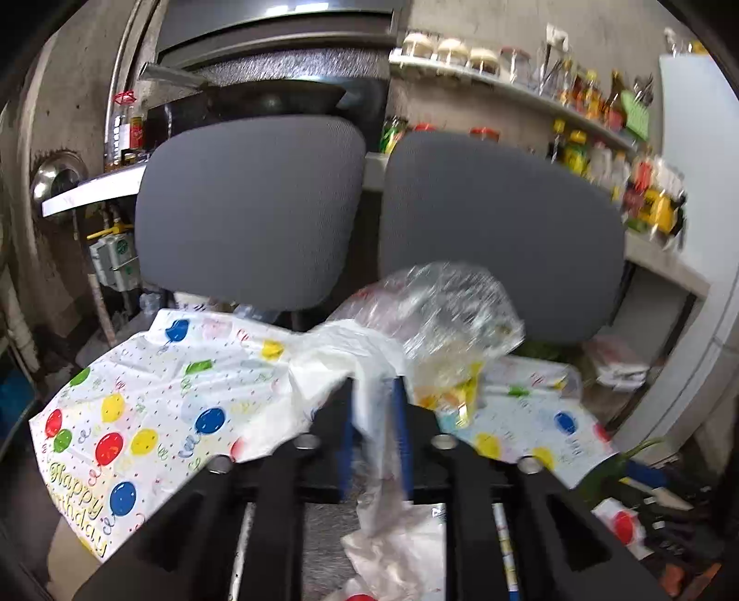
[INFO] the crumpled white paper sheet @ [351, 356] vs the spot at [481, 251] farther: spot at [481, 251]
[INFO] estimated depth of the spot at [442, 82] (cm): 56.0
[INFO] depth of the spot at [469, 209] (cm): 32.7
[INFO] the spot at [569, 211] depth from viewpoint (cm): 31.3
